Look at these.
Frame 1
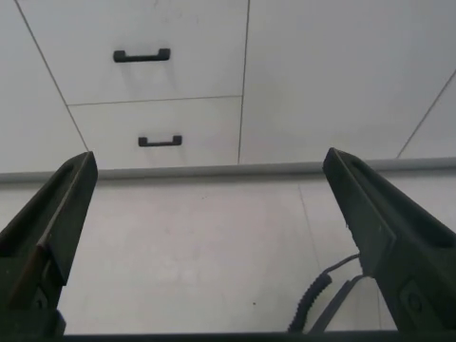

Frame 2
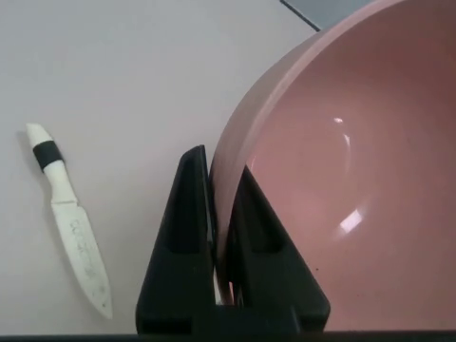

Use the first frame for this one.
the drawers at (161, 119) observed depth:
708 mm
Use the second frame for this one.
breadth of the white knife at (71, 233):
28 mm
